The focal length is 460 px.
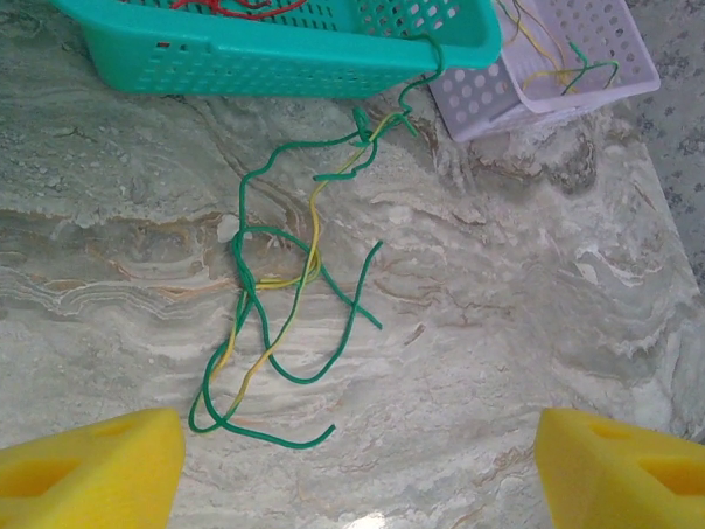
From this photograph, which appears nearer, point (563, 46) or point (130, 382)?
point (130, 382)

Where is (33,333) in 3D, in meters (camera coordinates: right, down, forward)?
(-0.153, 0.033, 0.218)

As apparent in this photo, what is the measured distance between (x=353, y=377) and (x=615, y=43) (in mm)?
470

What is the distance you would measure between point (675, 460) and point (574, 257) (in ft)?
1.399

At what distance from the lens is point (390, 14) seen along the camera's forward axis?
1.122 feet

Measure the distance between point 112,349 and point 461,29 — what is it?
0.289 metres

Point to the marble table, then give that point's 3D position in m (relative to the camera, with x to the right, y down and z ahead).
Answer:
(534,308), at (0.162, 0.039, 0.407)

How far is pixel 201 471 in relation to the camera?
24.0cm

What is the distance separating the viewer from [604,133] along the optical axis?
55.3 centimetres

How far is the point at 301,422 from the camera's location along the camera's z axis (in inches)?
10.80

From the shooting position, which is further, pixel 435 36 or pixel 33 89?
pixel 435 36

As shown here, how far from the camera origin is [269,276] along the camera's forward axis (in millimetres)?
287

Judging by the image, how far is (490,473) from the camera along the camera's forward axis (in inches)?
13.25

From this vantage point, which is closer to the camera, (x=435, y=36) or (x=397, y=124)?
(x=435, y=36)

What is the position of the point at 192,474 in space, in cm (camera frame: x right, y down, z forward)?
(-8.4, 10.9, 23.7)

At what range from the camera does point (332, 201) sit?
1.067 ft

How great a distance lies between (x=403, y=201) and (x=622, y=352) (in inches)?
11.39

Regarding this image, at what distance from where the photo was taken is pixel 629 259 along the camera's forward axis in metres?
0.510
